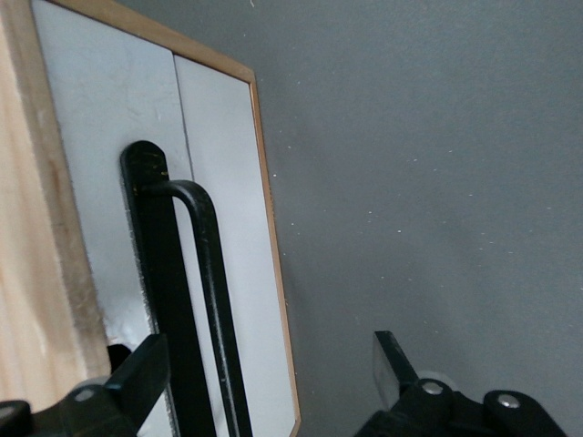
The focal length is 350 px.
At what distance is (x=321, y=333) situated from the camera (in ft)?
1.11

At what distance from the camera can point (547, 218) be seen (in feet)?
0.86

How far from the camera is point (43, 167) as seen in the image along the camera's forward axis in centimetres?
12.2

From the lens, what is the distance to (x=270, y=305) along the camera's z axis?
1.023 ft

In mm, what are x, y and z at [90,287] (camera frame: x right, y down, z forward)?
(-80, 26, 138)

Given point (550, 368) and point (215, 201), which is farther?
point (550, 368)

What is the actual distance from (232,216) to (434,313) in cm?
19.1

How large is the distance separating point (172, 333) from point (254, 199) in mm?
138

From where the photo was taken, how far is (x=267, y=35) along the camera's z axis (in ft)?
0.99

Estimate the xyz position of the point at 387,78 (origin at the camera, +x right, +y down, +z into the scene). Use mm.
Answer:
(74, -114, 279)

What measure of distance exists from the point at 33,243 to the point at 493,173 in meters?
0.29

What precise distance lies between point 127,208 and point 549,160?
28.2cm

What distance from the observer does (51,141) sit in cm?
12.6

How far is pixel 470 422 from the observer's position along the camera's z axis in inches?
3.87

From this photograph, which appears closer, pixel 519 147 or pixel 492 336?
pixel 519 147

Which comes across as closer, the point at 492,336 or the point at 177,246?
the point at 177,246

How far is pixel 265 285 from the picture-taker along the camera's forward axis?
0.996ft

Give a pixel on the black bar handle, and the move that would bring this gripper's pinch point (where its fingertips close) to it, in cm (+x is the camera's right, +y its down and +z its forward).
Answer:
(208,291), offset (-3.0, -3.0, 0.1)
